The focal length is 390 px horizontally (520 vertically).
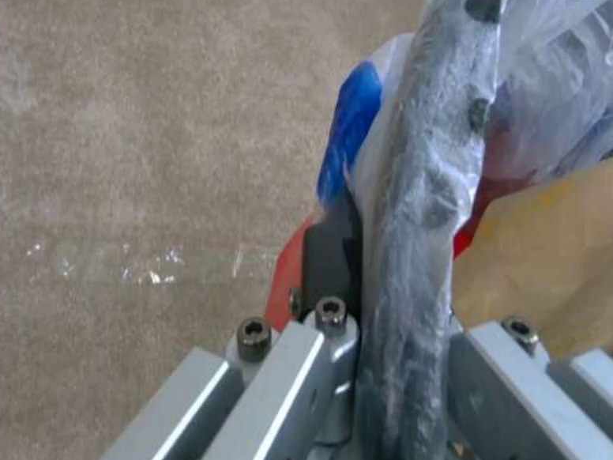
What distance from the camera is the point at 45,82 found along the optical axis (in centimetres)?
53.8

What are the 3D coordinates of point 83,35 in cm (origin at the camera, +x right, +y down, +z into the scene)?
(-34.0, -22.3, 59.4)

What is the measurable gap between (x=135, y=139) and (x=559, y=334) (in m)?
0.557

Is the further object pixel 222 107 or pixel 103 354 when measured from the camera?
pixel 222 107

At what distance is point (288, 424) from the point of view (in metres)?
0.074

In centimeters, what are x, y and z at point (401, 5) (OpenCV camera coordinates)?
(26.8, -47.4, 106.1)

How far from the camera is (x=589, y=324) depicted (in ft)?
0.440

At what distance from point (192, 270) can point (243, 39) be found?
386 mm

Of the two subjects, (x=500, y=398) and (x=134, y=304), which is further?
(x=134, y=304)

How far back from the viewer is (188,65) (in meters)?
0.658

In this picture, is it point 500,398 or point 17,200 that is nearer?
point 500,398

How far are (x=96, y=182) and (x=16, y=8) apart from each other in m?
0.244

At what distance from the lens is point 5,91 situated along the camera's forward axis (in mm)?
510

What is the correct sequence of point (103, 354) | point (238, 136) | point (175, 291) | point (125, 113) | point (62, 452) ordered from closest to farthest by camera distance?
point (62, 452)
point (103, 354)
point (175, 291)
point (125, 113)
point (238, 136)

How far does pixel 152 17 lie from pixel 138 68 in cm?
9.7

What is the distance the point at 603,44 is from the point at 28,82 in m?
0.630

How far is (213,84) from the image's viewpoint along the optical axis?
667mm

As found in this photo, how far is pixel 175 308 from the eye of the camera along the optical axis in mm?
496

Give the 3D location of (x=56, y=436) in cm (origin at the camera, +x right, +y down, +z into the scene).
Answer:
(-25.0, 15.5, 39.9)

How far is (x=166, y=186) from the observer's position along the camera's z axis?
1.818ft

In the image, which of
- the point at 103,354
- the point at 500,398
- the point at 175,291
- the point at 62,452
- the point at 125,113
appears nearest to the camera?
the point at 500,398

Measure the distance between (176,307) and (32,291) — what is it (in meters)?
0.153

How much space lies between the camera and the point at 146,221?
0.523 metres
